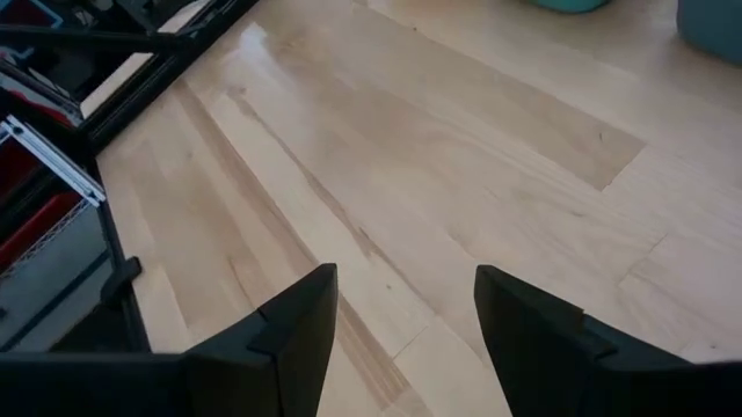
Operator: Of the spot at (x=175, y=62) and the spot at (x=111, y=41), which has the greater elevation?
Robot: The spot at (x=111, y=41).
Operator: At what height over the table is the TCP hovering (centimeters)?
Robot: 16.7 cm.
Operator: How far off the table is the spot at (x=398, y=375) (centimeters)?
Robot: 0.0 cm.
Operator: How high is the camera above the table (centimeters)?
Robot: 26.8 cm.
